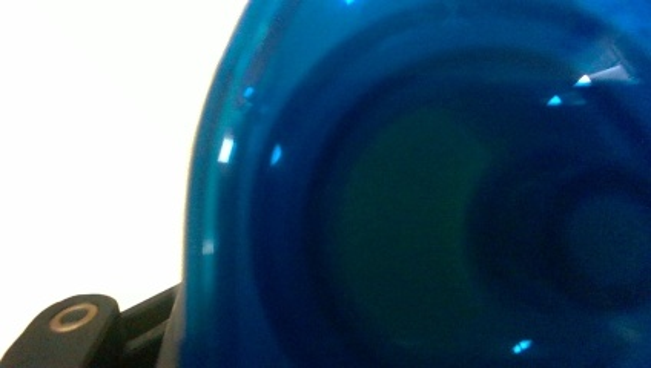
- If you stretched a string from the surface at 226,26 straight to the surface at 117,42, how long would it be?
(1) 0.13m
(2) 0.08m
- (2)
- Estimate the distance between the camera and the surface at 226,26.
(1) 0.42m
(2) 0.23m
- (2)
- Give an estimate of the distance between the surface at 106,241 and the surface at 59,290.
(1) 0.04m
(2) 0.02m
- (1)
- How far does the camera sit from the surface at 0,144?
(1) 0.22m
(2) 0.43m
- (1)
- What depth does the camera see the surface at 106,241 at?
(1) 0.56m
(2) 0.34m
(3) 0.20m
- (3)
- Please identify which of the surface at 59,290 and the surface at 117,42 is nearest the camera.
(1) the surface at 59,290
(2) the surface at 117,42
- (1)
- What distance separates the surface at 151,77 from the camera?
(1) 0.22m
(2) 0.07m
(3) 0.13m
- (1)
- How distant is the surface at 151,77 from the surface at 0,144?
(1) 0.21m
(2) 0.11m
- (2)
